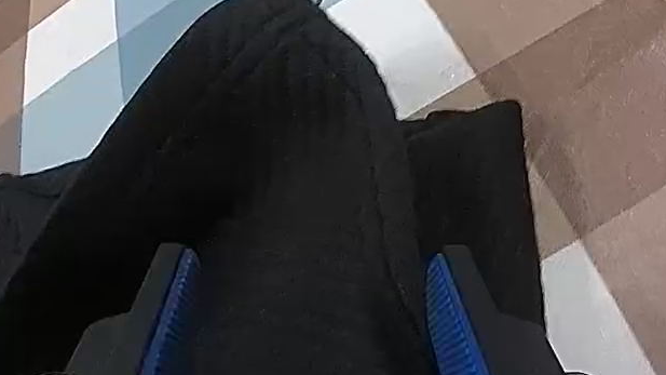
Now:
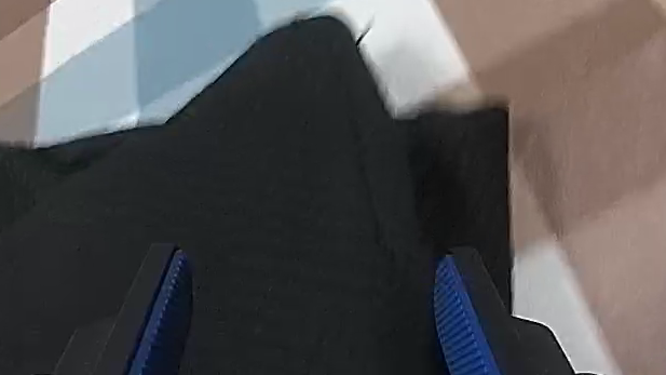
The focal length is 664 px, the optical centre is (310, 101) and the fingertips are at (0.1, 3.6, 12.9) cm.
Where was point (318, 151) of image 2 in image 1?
[327, 161]
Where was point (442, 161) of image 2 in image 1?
[458, 164]
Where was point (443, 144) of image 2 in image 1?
[459, 146]
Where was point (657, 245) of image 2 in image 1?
out of view
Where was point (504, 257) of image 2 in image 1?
[532, 258]
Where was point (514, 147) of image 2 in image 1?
[529, 146]
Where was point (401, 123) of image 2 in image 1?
[409, 125]
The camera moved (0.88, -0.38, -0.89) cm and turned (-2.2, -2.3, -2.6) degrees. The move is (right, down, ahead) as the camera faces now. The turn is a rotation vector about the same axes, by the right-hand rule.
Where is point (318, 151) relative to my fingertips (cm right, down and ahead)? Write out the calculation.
Match in image 1: (327, 161)
Lens distortion: small
With the camera's turn undone = (327, 161) rotated by (2.2, 2.3, 2.6) degrees = (351, 137)
Shift in x = 351 - 318 = 33 px
Pixels from centre = 351 - 310 = 41 px
Depth = (focal length * move right - pixels from centre * move ahead) / shift = (664 * 0.88 - 41 * (-0.89)) / 33 = (584.32 - (-36.49)) / 33 = 620.81 / 33 = 18.8 cm
Right of the camera = (x - centre x) * depth / focal length = (318 - 310) * 18.8 / 664 = 0.2 cm
Down from the camera = (y - centre y) * depth / focal length = (151 - 101) * 18.8 / 664 = 1.4 cm
From the fingertips = (right, down, depth) - fingertips = (0.2, 1.4, 18.8) - (0.1, 3.6, 12.9) = (0.1, -2.2, 5.9) cm
Between the fingers? no
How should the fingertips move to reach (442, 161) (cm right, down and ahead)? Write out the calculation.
Match in image 1: (458, 164)
Lens distortion: small
With the camera's turn undone = (458, 164) rotated by (2.2, 2.3, 2.6) degrees = (483, 146)
Shift in x = 483 - 442 = 41 px
Pixels from centre = 483 - 310 = 173 px
Depth = (focal length * move right - pixels from centre * move ahead) / shift = (664 * 0.88 - 173 * (-0.89)) / 41 = (584.32 - (-153.97)) / 41 = 738.29 / 41 = 18.0 cm
Right of the camera = (x - centre x) * depth / focal length = (442 - 310) * 18.0 / 664 = 3.6 cm
Down from the camera = (y - centre y) * depth / focal length = (161 - 101) * 18.0 / 664 = 1.6 cm
From the fingertips = (right, down, depth) - fingertips = (3.6, 1.6, 18.0) - (0.1, 3.6, 12.9) = (3.5, -2.0, 5.1) cm
Between the fingers? no
